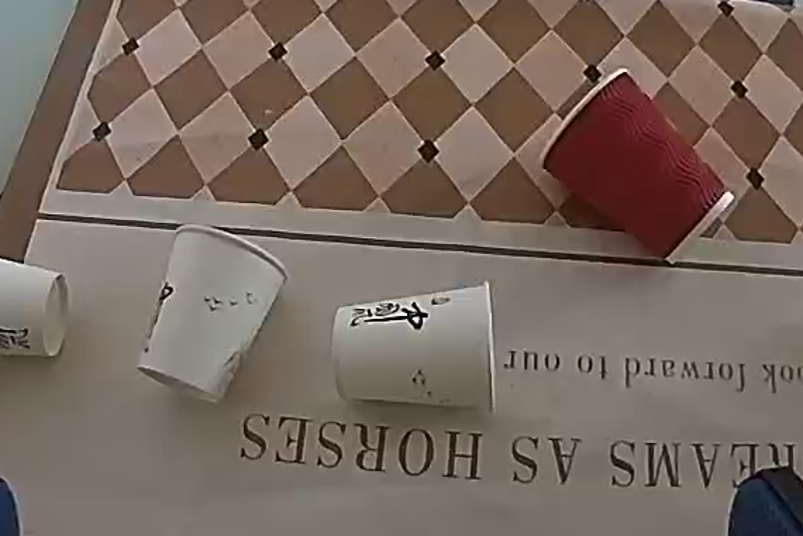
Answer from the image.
To drag the red ribbed paper cup away from the centre of the photo, which way should it be pulled, right or left?
Right
Sharing only one half of the picture, left or right, which half would mostly leave out the red ribbed paper cup?
Left
